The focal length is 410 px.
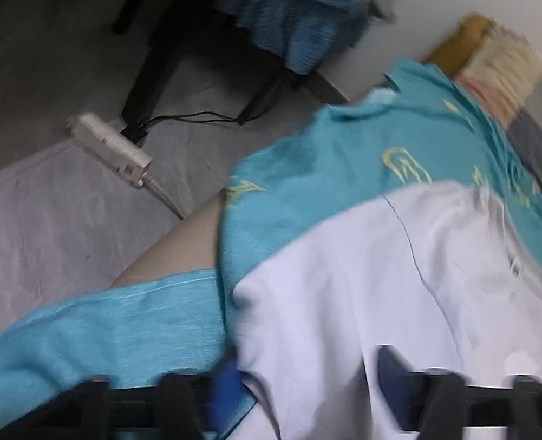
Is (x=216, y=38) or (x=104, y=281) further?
(x=216, y=38)

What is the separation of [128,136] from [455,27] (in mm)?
914

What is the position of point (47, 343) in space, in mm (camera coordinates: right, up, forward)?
(-94, -48, 144)

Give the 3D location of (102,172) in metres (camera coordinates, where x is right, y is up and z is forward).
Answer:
(-0.301, 0.089, 0.672)

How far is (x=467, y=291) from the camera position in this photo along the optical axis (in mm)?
267

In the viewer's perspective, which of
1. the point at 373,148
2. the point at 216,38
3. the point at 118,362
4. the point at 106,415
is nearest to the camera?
the point at 106,415

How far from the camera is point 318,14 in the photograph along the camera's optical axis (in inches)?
29.65

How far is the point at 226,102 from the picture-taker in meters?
0.988

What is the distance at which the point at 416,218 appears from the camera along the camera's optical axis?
0.297m

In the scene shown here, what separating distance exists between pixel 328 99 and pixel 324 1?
1.800 ft

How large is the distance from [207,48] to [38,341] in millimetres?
1074

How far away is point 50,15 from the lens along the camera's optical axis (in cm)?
81.1

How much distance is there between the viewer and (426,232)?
29.3 cm

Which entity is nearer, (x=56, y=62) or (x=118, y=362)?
(x=118, y=362)

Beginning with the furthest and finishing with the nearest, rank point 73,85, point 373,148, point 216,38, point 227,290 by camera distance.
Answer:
1. point 216,38
2. point 73,85
3. point 373,148
4. point 227,290

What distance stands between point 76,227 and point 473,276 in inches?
22.01

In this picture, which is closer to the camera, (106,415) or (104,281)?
(106,415)

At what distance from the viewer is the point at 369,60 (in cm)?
115.4

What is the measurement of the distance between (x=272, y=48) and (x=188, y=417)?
855 millimetres

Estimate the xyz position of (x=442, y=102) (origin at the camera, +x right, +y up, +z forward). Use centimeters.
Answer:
(28.6, 20.8, 62.6)

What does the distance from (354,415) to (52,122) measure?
732mm

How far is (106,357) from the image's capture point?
0.484 ft

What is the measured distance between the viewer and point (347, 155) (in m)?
0.354
